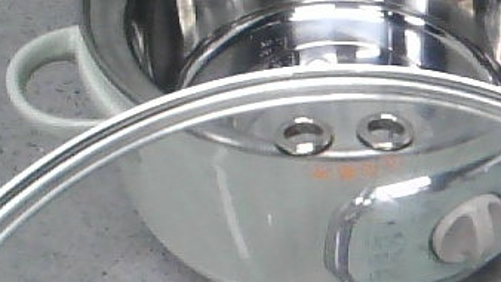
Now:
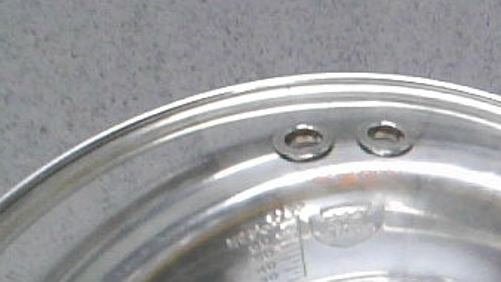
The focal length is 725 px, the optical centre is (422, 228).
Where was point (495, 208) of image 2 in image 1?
out of view
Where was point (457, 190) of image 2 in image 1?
out of view
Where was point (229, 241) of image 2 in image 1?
out of view
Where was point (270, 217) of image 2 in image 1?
out of view
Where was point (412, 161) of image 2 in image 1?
out of view
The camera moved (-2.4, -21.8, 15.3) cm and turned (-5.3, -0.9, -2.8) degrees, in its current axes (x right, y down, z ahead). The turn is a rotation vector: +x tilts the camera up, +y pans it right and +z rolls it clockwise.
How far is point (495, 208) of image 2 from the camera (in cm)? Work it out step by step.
Match in image 1: out of view, so can't triangulate
Depth ≈ 17.0 cm
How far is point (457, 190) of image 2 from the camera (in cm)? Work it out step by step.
Match in image 1: out of view, so can't triangulate
Depth ≈ 16.9 cm
